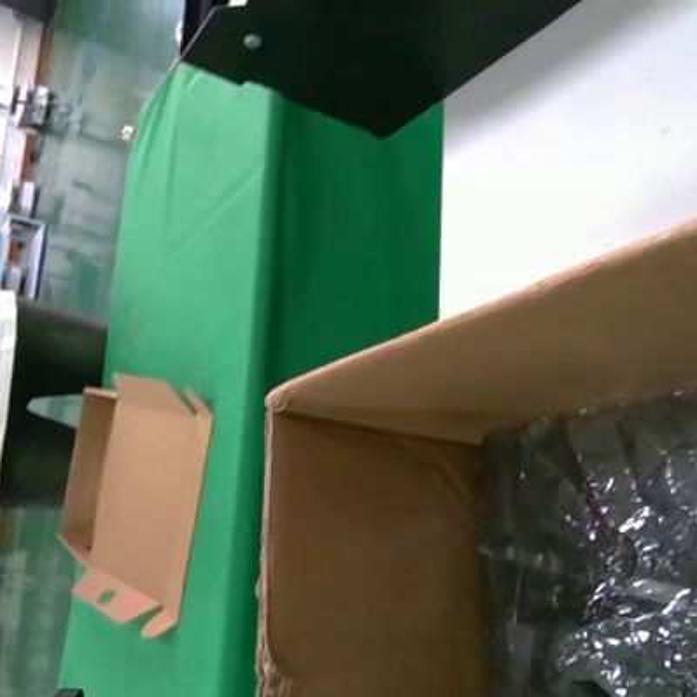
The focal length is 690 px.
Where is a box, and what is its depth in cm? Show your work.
Location: (133, 494)
Opposite edges: (112, 618), (153, 380)
Apparent size = sqrt((153 - 112)**2 + (618 - 380)**2) = 242 px
Actual size ~ 29.7 cm
Depth = focal length * actual size / apparent size = 690 * 29.7 / 242 = 84.7 cm
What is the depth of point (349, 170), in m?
0.810
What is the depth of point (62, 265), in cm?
586.7
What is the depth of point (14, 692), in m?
5.230
